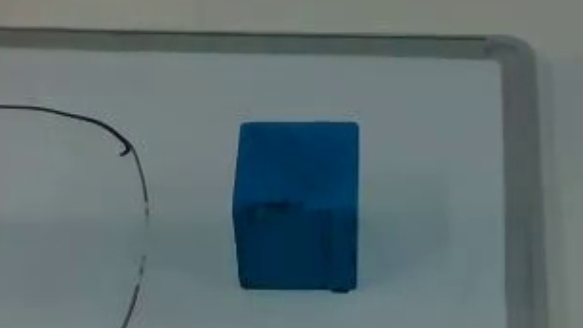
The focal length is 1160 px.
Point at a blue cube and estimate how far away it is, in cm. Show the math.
Location: (300, 170)
Edges: (293, 288), (297, 122)
Size in the image = sqrt((297 - 293)^2 + (288 - 122)^2) = 166 px
Actual size ≈ 6.8 cm
Depth = focal length * actual size / size in the image = 1160 * 6.8 / 166 = 47.5 cm
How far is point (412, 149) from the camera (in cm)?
53.8
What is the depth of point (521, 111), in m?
0.553
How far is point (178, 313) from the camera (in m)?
0.480
